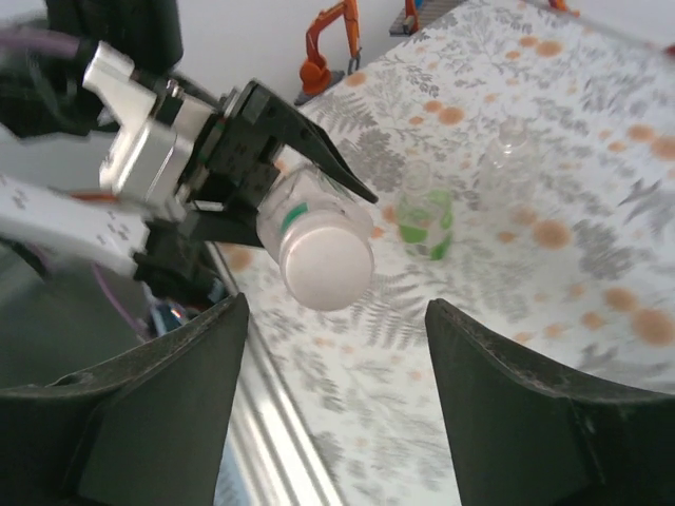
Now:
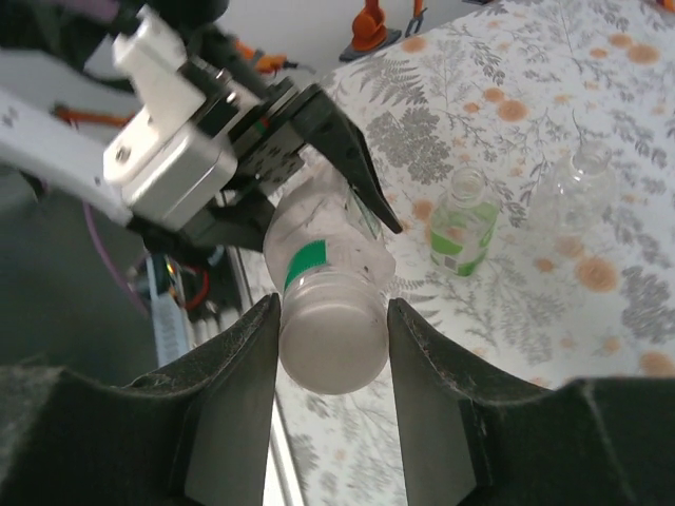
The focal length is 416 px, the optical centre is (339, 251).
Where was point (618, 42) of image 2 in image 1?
[527, 43]
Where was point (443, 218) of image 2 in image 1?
[405, 210]
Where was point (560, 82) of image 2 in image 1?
[486, 84]
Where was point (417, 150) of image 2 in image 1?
[376, 165]
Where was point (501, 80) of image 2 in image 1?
[436, 93]
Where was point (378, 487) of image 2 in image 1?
[400, 462]
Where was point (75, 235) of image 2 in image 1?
[82, 305]
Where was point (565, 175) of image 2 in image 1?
[497, 152]
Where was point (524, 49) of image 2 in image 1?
[450, 64]
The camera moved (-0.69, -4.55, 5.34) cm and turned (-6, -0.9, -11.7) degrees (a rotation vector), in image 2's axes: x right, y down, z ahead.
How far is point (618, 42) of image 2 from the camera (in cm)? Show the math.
In image 1: (527, 43)
Lens distortion: small
Corrected for the turn = (527, 43) rotated by (6, 0.9, 11.7) degrees = (591, 31)
Disparity in x = 591 - 618 = -27 px
Pixels from centre = 591 - 339 = 252 px
Depth = (focal length × move right - pixels from centre × move ahead) / disparity = (416 × (-0.69) - 252 × 5.34) / (-27) = (-287.04 - 1345.68) / (-27) = -1632.72 / (-27) = 60.5 cm
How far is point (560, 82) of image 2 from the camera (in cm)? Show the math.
In image 1: (486, 84)
Lens distortion: small
Corrected for the turn = (486, 84) rotated by (6, 0.9, 11.7) degrees = (537, 67)
Disparity in x = 537 - 560 = -23 px
Pixels from centre = 537 - 339 = 198 px
Depth = (focal length × move right - pixels from centre × move ahead) / disparity = (416 × (-0.69) - 198 × 5.34) / (-23) = (-287.04 - 1057.32) / (-23) = -1344.36 / (-23) = 58.5 cm
